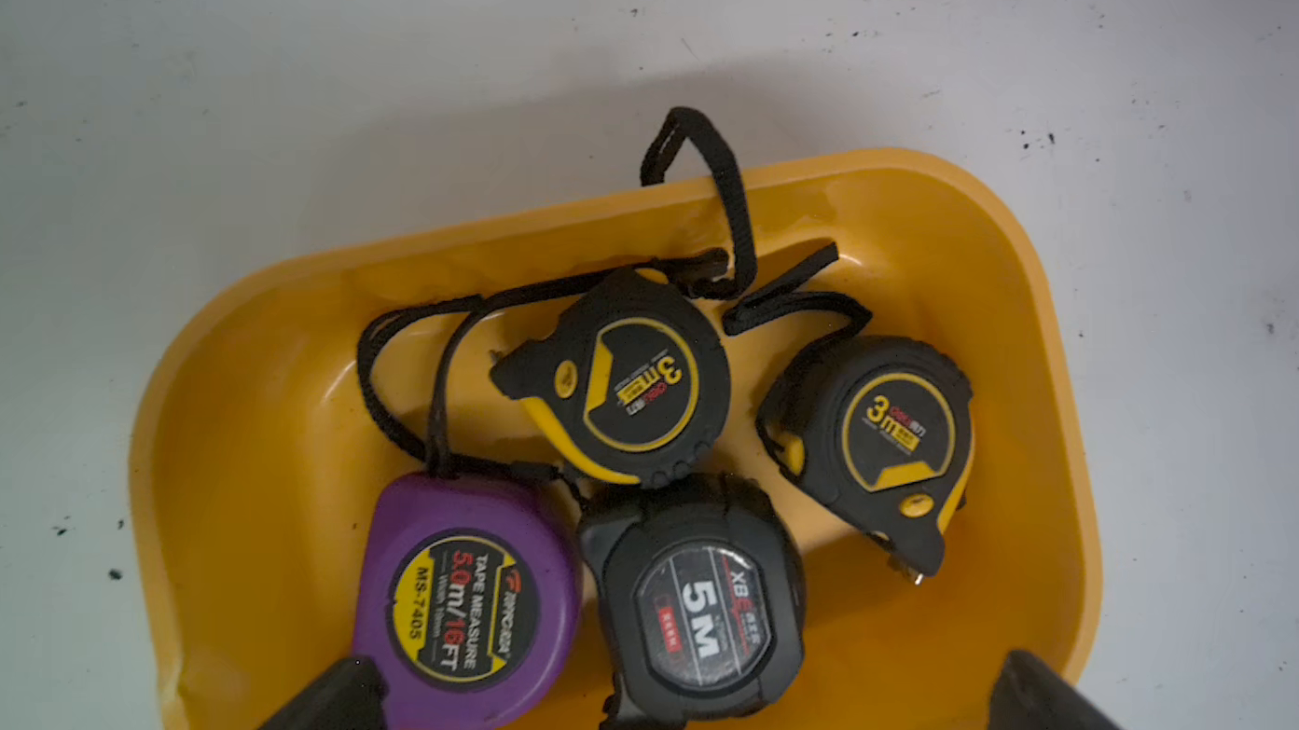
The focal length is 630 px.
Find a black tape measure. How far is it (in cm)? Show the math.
Pixel: (689, 552)
Edge pixels: (600, 619), (804, 596)
Apparent size = sqrt((804 - 600)^2 + (619 - 596)^2) = 205 px
True size: about 6.2 cm
Depth = focal length * true size / apparent size = 630 * 6.2 / 205 = 19.1 cm
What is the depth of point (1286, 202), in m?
0.267
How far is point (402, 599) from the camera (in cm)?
18.5
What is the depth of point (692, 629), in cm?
18.7
